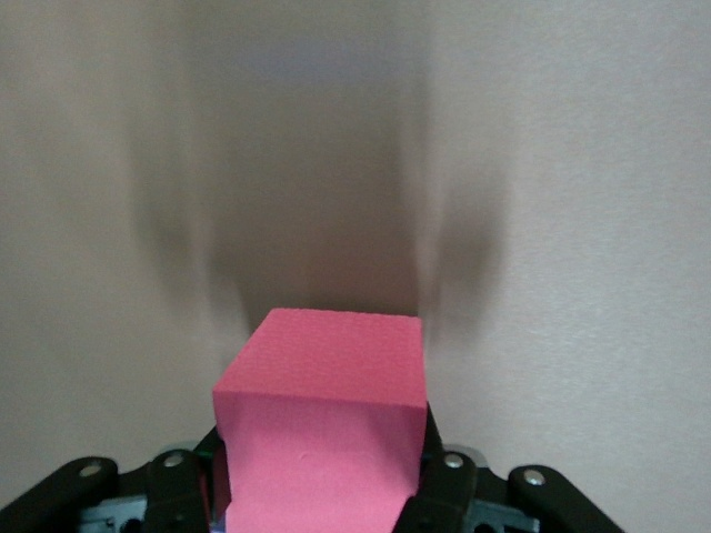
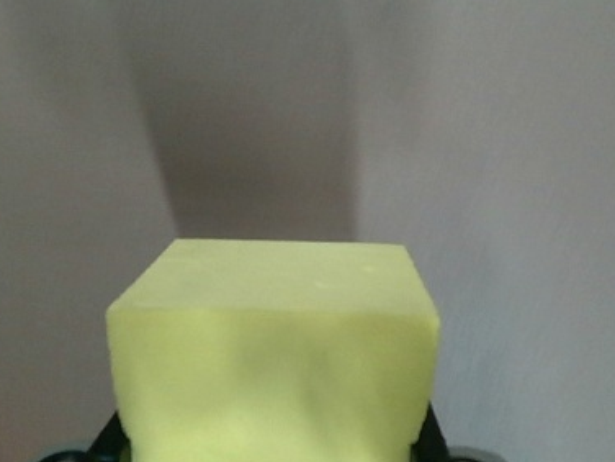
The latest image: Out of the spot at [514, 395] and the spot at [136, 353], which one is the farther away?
the spot at [514, 395]
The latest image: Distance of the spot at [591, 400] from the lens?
255 mm
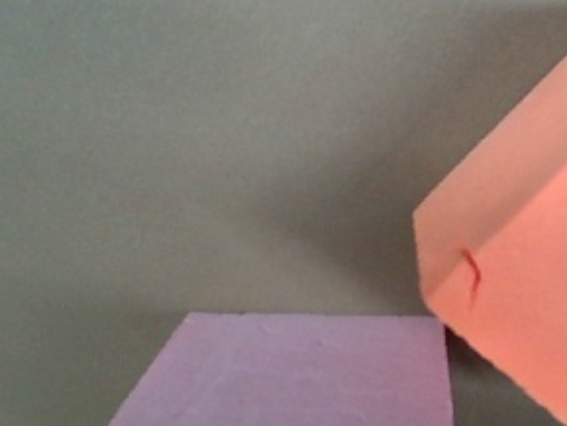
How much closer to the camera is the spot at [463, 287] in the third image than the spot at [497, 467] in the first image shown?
67 mm
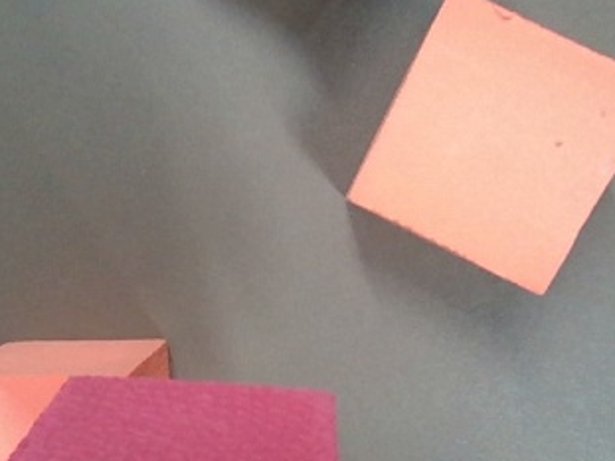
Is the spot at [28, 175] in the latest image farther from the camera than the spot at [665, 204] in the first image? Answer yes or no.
yes
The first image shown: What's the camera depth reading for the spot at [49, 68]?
176 mm
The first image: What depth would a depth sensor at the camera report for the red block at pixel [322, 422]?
117 mm
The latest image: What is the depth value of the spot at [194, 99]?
273 mm
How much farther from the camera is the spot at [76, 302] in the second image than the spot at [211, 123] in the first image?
91 mm
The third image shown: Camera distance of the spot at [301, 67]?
169 mm
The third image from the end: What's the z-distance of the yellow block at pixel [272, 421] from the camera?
124 mm
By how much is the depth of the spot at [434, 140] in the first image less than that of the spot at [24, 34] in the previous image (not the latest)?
25 mm
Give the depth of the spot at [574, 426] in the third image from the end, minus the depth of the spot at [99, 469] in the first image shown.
153 mm
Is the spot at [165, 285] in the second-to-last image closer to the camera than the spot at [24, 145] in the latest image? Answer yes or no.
yes
